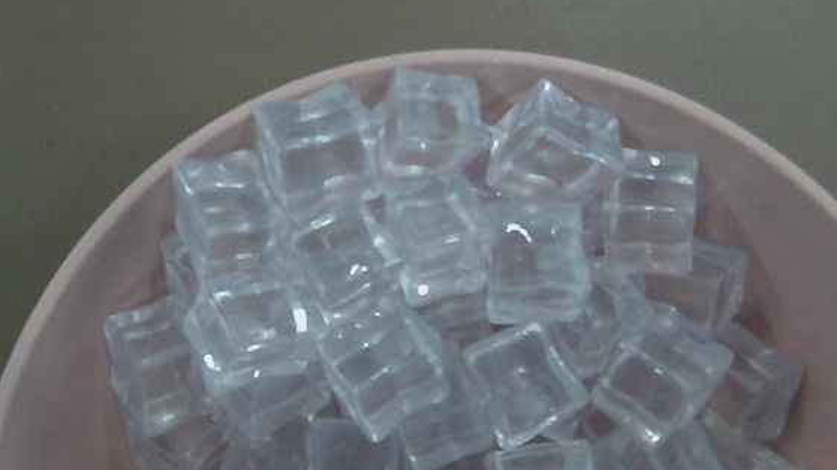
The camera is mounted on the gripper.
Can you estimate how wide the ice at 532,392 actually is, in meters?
0.020 meters
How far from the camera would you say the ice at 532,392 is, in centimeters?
16.8 centimeters
